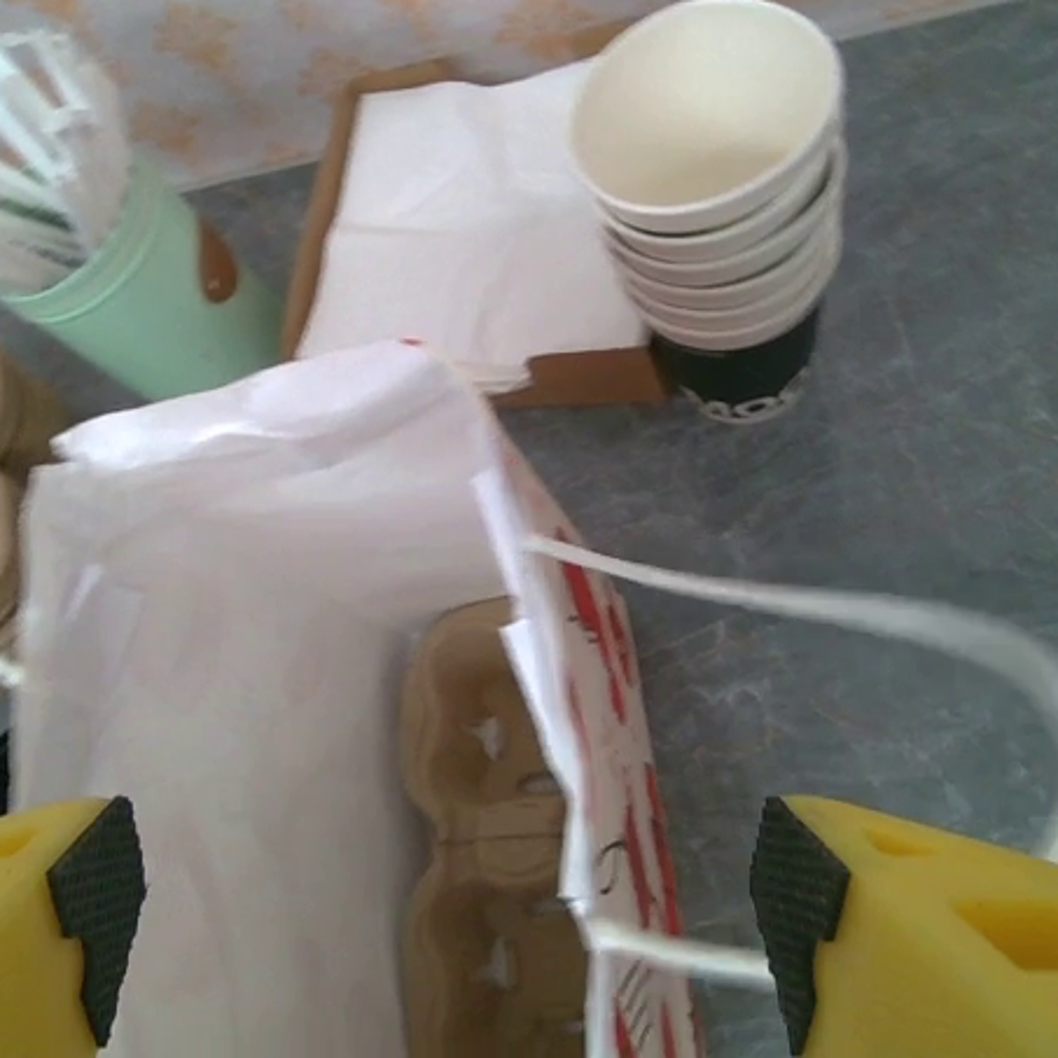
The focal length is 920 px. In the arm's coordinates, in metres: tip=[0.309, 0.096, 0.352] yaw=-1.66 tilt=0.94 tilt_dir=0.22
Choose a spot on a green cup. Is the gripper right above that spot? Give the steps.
Green cup: pixel (159, 309)
Going straight down, the gripper lands at: (756, 888)
Error right in the picture ~ -0.257 m
Error up in the picture ~ 0.285 m
Picture right, in the arm's axes = (cos(yaw), sin(yaw)) = (cos(-1.66), sin(-1.66)) = (-0.089, -0.996)
Picture up, in the arm's axes = (-sin(yaw), cos(yaw)) = (0.996, -0.089)
Move = error right * picture right + error up * picture up = -0.257 * (-0.089, -0.996) + 0.285 * (0.996, -0.089) = (0.307, 0.231) m
New position = tip + move = (0.309, 0.096) + (0.307, 0.231) = (0.616, 0.327) m
Distance to move = sqrt(0.307**2 + 0.231**2) = 0.384 m
Lined up (within 0.02 m)? 0.384 >= 0.02, so no
